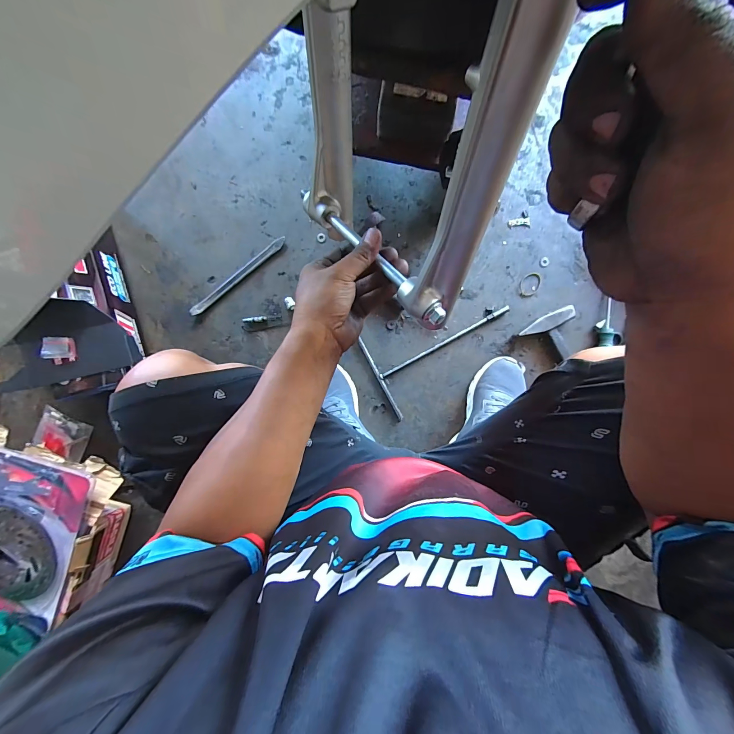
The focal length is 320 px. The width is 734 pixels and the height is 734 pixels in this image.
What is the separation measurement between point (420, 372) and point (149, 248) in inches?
24.73

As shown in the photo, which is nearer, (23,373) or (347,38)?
(347,38)

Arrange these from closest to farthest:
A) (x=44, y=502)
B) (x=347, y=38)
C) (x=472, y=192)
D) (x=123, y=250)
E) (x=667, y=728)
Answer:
(x=667, y=728) < (x=472, y=192) < (x=347, y=38) < (x=44, y=502) < (x=123, y=250)

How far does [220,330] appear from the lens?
27.13 inches

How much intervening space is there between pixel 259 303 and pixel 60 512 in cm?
53.8

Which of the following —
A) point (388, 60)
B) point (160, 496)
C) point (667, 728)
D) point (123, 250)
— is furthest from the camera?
point (123, 250)

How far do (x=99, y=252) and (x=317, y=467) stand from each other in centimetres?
61.8

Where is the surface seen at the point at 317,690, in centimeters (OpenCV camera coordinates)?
(-2.2, 14.1, 14.0)

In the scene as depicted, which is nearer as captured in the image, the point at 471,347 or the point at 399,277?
the point at 399,277

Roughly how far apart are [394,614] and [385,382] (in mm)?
518

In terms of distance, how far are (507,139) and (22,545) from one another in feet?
3.055

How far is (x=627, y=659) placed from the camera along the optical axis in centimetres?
14.4

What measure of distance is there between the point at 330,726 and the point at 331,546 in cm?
8.1

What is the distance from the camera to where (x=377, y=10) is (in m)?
0.399

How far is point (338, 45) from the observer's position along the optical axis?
0.810 ft

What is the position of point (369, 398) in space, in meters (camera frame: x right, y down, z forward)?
(0.006, 0.067, 0.684)

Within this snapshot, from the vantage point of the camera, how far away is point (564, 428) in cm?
32.5

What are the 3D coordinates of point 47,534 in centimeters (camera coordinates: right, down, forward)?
(-58.0, 30.3, 58.5)

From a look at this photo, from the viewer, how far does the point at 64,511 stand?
0.602 m

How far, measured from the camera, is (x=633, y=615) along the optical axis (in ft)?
0.569

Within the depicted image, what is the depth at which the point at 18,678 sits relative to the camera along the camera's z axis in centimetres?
15.6

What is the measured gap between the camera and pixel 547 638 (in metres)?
0.161

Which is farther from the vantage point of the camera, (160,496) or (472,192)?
(160,496)
